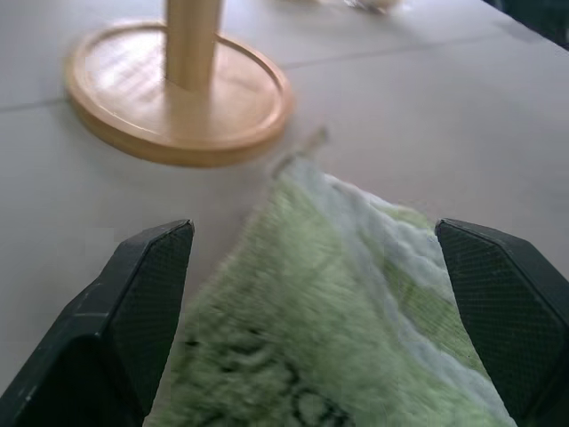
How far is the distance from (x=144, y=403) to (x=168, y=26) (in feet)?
0.60

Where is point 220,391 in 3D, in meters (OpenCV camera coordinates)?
(-0.019, 0.052, 0.103)

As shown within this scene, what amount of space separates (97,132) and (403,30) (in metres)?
0.36

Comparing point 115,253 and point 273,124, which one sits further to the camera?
point 273,124

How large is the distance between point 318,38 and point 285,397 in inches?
12.21

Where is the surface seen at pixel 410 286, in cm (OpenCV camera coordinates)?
(5.2, 3.0, 14.5)

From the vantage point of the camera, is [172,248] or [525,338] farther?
[172,248]

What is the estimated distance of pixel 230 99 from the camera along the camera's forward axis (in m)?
0.21

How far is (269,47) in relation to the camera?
0.29 meters

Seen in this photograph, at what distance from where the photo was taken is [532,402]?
6.3 cm

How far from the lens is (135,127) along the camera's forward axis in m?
0.17

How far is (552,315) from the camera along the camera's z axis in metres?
0.06

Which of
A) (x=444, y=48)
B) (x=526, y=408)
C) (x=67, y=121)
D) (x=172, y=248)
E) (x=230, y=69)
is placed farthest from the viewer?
(x=444, y=48)

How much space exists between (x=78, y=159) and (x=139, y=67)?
7.9 cm

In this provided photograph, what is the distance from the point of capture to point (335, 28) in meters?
0.35

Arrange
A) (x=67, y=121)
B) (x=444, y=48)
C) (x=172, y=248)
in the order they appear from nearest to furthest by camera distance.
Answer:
(x=172, y=248), (x=67, y=121), (x=444, y=48)

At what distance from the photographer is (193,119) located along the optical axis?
187mm

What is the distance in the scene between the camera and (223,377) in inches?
4.14

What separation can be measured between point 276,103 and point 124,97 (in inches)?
3.52

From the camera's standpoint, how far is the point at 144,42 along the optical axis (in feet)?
0.75

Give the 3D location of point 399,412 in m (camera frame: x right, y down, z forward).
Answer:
(0.037, 0.064, 0.113)

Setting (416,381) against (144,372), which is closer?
(144,372)

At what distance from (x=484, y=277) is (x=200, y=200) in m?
0.12
